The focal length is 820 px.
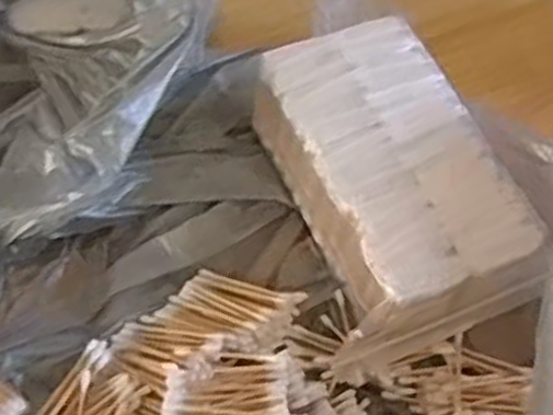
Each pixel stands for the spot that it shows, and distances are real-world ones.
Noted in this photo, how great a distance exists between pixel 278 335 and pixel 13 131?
0.742 feet

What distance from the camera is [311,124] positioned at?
1.796 ft

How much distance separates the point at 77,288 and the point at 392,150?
9.36 inches

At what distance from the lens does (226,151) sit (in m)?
0.607

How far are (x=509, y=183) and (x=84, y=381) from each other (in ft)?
0.993

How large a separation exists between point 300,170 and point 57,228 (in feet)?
0.558

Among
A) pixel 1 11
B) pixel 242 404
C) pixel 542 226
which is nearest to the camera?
pixel 242 404

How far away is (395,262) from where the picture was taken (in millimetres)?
501

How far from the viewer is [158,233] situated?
1.871 feet

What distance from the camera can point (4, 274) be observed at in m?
0.577

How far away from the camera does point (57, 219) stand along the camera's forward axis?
54.8 centimetres

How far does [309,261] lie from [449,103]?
0.482ft

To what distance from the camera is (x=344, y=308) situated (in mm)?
553

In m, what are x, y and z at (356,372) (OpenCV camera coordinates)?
(0.052, 0.107, 0.523)

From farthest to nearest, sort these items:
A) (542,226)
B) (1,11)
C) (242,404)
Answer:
(1,11)
(542,226)
(242,404)

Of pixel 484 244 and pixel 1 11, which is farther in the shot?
pixel 1 11

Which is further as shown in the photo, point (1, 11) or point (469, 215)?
point (1, 11)

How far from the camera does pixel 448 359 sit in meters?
0.535

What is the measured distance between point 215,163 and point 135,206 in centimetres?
6.5

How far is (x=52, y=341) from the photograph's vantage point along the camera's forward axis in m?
0.541

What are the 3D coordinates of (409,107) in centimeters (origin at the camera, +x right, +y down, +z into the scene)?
(9.1, -6.8, 56.0)

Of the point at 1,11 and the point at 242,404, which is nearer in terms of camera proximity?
the point at 242,404

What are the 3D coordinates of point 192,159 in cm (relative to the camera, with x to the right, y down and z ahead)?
(-6.0, -3.4, 58.5)
